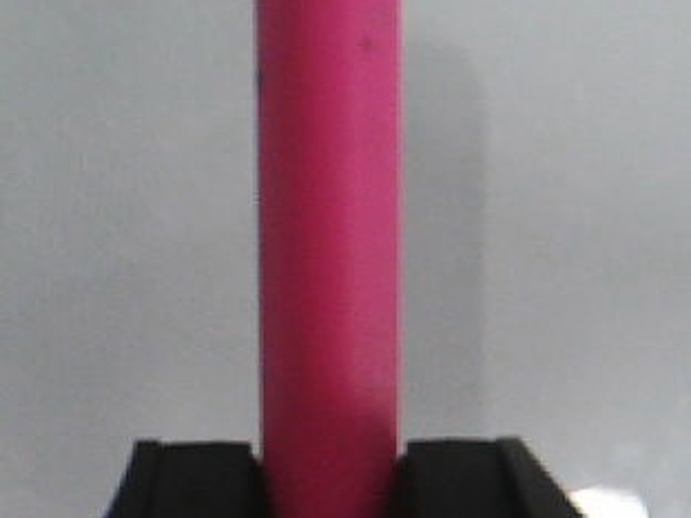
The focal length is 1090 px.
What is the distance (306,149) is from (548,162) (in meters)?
0.07

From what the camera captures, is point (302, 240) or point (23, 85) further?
point (23, 85)

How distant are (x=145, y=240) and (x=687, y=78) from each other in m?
0.08

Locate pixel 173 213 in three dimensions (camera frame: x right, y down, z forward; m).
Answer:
(-0.026, -0.007, 0.164)

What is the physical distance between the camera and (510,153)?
0.16 meters

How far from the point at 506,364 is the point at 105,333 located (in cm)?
6.1

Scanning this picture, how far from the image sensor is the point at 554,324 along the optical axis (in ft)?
0.54

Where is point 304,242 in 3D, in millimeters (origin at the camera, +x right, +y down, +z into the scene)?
(-4, -2, 101)

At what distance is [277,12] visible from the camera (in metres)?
0.10

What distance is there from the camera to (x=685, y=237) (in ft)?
0.54

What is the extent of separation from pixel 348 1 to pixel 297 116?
11 millimetres

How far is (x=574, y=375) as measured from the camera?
166 mm

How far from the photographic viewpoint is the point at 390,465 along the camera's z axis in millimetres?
109

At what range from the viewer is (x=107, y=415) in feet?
0.55

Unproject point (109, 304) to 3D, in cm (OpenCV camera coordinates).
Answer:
(-3.6, 0.7, 16.5)

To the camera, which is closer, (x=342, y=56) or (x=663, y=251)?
(x=342, y=56)

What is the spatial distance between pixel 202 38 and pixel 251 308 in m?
0.04

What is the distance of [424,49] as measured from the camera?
0.527 feet

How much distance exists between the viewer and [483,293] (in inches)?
6.49

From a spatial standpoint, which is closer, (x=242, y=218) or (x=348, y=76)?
(x=348, y=76)
